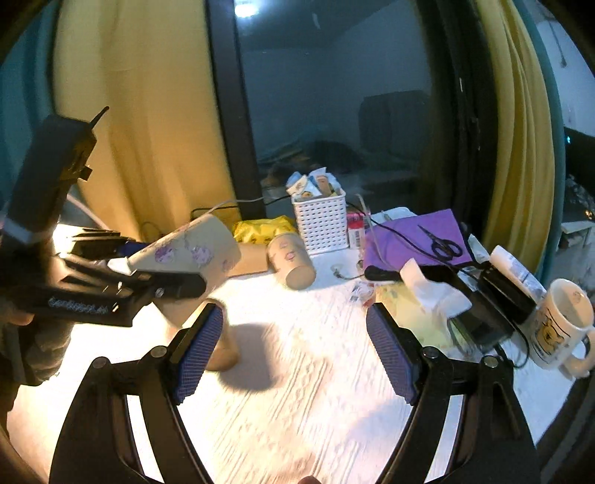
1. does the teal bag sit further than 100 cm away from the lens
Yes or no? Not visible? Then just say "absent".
absent
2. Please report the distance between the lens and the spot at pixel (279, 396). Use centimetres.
The depth is 21.7 cm.
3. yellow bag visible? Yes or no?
yes
